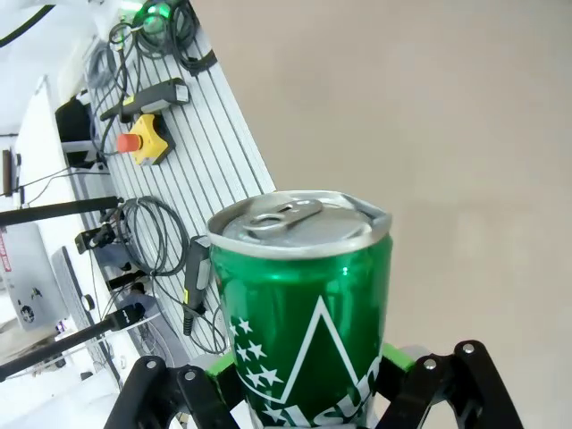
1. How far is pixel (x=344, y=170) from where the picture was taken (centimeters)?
Pixel (x=344, y=170) sits about 32.3 centimeters away.
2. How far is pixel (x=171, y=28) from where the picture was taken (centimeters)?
Pixel (x=171, y=28) sits about 52.9 centimeters away.
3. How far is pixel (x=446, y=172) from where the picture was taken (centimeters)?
Pixel (x=446, y=172) sits about 27.0 centimeters away.
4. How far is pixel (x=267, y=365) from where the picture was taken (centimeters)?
Pixel (x=267, y=365) sits about 8.5 centimeters away.
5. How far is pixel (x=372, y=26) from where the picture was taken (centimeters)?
Pixel (x=372, y=26) sits about 26.9 centimeters away.
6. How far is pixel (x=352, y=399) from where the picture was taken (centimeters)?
Pixel (x=352, y=399) sits about 8.8 centimeters away.
